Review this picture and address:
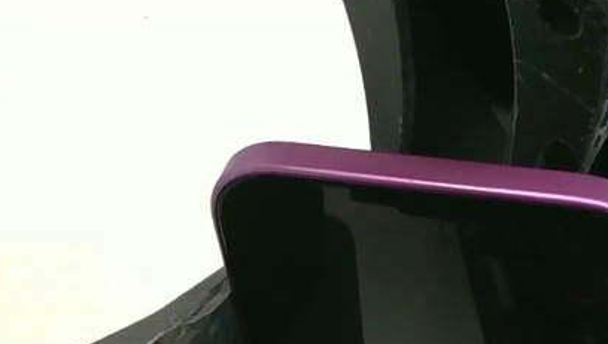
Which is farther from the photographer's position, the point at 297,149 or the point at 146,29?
the point at 146,29

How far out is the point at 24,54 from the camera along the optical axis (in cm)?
63.6

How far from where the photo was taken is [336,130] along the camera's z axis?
0.520 m

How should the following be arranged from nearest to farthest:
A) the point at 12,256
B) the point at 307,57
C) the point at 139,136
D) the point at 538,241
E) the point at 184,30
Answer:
the point at 538,241, the point at 12,256, the point at 139,136, the point at 307,57, the point at 184,30

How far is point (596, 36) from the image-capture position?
0.309 feet

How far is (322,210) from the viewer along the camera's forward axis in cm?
10.5

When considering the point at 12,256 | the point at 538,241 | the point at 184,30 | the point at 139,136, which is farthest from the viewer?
the point at 184,30

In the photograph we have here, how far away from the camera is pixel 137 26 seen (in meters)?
0.651

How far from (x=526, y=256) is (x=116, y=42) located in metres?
0.586

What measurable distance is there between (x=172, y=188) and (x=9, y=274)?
0.378 feet

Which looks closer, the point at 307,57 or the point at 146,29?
the point at 307,57

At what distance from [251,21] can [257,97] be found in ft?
0.374

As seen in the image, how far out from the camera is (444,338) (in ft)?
0.382

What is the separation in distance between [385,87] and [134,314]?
1.032 ft

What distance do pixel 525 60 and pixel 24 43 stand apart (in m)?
0.618

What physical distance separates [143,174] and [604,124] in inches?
17.11

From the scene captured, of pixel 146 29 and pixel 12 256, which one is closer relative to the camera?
pixel 12 256

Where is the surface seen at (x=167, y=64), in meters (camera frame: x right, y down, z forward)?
(-0.115, -0.093, 0.604)

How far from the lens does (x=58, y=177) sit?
1.699ft

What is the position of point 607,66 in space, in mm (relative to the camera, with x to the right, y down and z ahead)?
(48, -17, 98)

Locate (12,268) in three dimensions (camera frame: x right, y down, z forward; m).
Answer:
(-0.185, 0.064, 0.461)

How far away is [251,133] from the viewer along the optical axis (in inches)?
20.82

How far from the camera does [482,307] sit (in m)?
0.110
